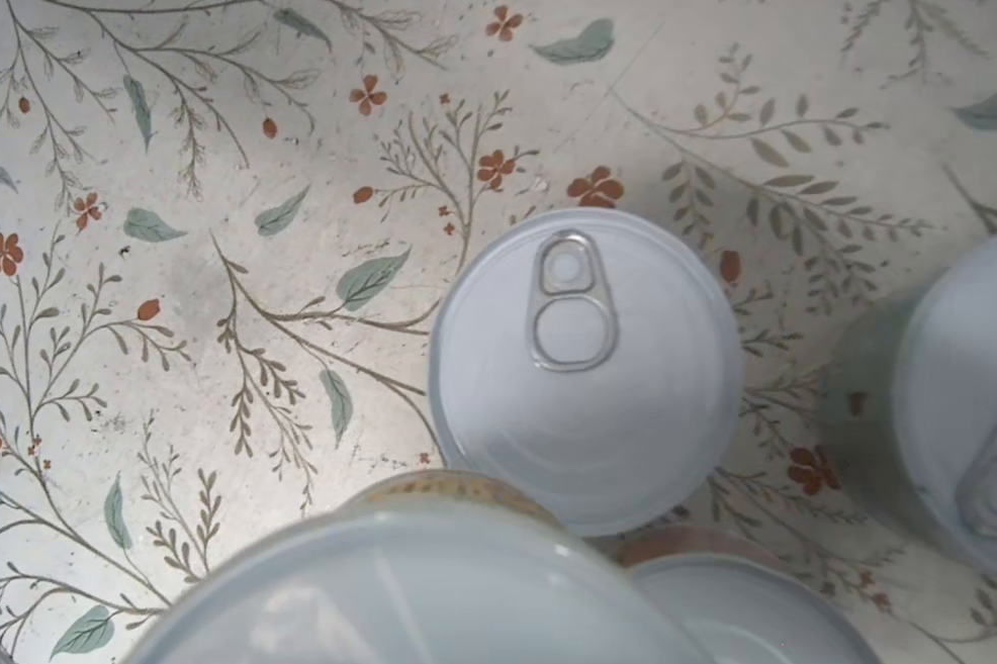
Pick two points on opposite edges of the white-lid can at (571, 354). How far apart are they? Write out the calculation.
Physical size ≈ 7.5 cm
Endpoints: (450, 290), (730, 440)
Apparent size = √((730 - 450)² + (440 - 290)²) = 318 px
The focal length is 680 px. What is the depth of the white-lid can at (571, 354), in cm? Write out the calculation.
Distance from the camera = focal length × physical size / apparent size = 680 × 7.5 / 318 = 16.0 cm
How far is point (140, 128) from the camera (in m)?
0.288
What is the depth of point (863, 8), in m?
0.208
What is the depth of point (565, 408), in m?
0.167
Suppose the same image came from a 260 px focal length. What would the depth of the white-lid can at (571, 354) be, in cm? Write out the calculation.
Distance from the camera = focal length × physical size / apparent size = 260 × 7.5 / 318 = 6.1 cm
